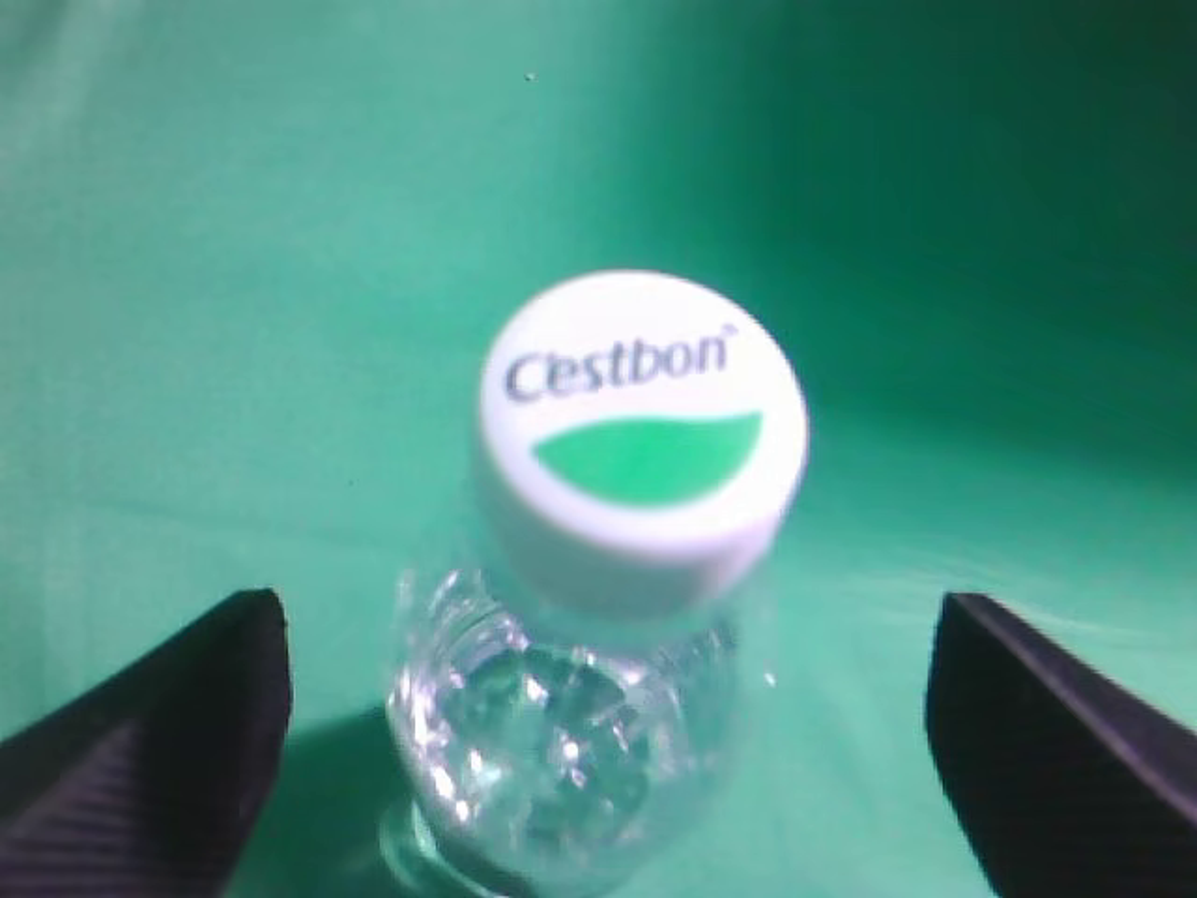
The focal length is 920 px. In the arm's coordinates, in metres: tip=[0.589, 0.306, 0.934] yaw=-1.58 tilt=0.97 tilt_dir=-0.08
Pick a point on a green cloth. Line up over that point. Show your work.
Green cloth: at (227, 281)
Where the gripper would land: (616, 660)
Offset right in the picture ≈ -0.117 m
Offset up in the picture ≈ 0.171 m
Picture right, in the arm's axes = (cos(yaw), sin(yaw)) = (cos(-1.58), sin(-1.58)) = (-0.009, -1.000)
Picture up, in the arm's axes = (-sin(yaw), cos(yaw)) = (1.000, -0.009)
Move = offset right · picture right + offset up · picture up = -0.117 · (-0.009, -1.000) + 0.171 · (1.000, -0.009) = (0.172, 0.115) m
New position = tip + move = (0.589, 0.306) + (0.172, 0.115) = (0.761, 0.421) m
Distance to move = √(0.172² + 0.115²) = 0.207 m
Already lined up (within 0.02 m)? 0.207 ≥ 0.02, so no
